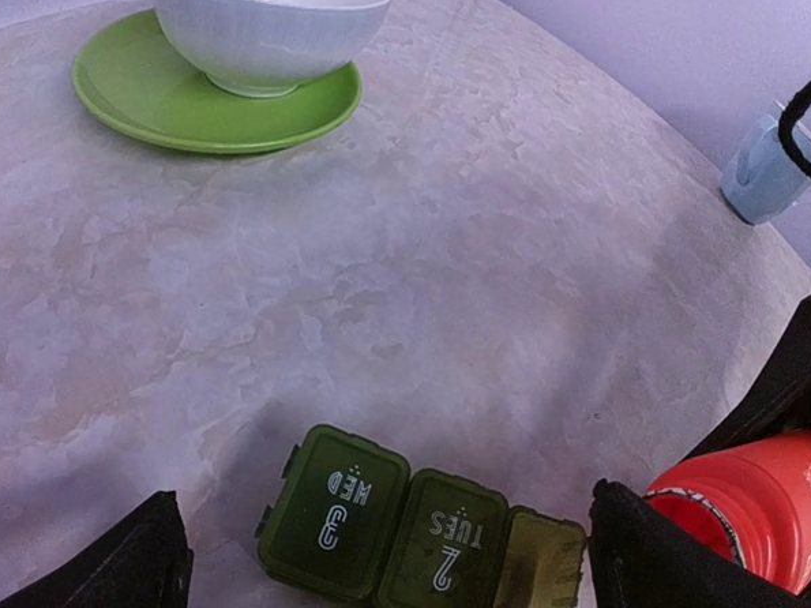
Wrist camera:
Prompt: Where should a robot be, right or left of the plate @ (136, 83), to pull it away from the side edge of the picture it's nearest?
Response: right

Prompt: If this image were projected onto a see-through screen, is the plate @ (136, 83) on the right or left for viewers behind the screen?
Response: right

